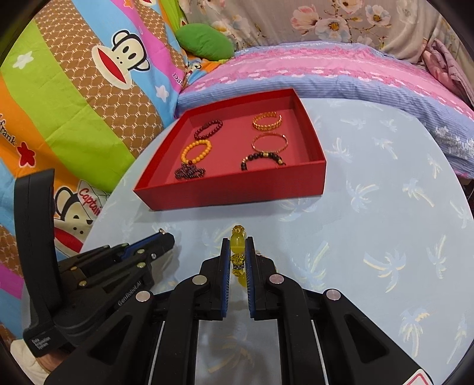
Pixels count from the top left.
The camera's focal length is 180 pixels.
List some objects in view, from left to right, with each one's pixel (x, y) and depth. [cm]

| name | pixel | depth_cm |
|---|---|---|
| black bead bracelet | [186, 171] | 28.3 |
| red box | [224, 182] | 19.1 |
| gold bracelet | [270, 127] | 30.3 |
| black bead bracelet | [275, 156] | 24.6 |

